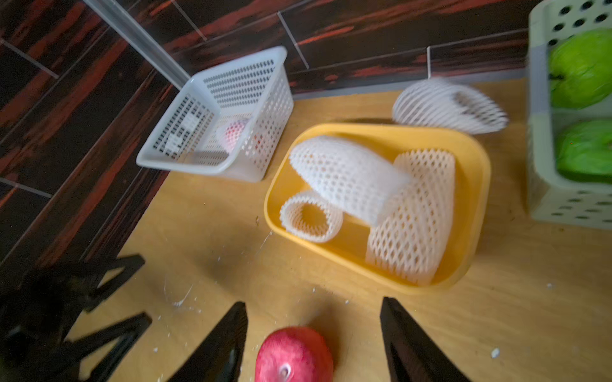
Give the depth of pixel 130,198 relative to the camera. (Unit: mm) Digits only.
631
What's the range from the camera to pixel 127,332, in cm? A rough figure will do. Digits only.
19
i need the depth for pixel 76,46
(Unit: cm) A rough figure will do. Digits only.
50
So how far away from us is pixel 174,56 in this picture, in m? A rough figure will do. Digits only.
0.61
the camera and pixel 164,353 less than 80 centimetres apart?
yes
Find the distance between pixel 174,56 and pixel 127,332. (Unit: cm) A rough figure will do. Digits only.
68
